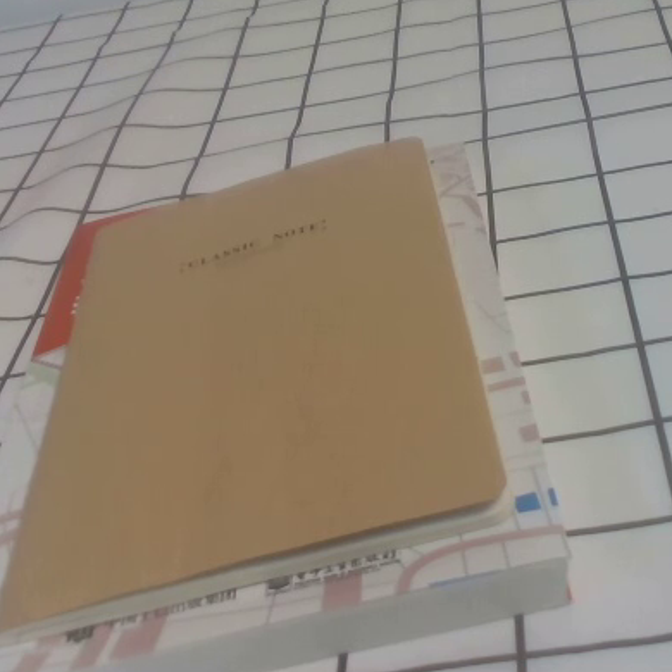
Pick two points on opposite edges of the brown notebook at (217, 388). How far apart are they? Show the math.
True size ~ 14.0 cm
Endpoints: (46, 432), (466, 325)
Apparent size = sqrt((466 - 46)**2 + (432 - 325)**2) = 433 px
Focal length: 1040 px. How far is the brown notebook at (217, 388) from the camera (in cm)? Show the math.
Distance from the camera = focal length * true size / apparent size = 1040 * 14.0 / 433 = 33.6 cm
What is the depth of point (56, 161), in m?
0.549
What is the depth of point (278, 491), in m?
0.295
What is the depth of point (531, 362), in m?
0.353
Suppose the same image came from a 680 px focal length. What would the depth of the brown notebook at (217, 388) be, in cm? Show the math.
Distance from the camera = focal length * true size / apparent size = 680 * 14.0 / 433 = 22.0 cm
